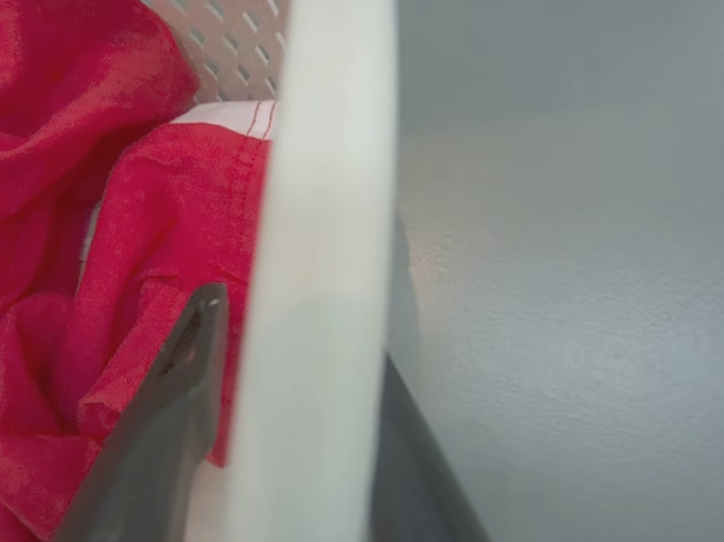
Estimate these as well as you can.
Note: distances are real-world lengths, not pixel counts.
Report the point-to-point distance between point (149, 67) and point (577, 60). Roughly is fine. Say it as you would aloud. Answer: Sixteen centimetres
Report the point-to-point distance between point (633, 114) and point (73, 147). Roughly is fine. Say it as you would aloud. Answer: Nineteen centimetres
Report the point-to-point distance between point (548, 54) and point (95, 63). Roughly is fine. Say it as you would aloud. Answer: Sixteen centimetres
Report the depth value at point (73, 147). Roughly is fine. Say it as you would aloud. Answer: Sixteen centimetres
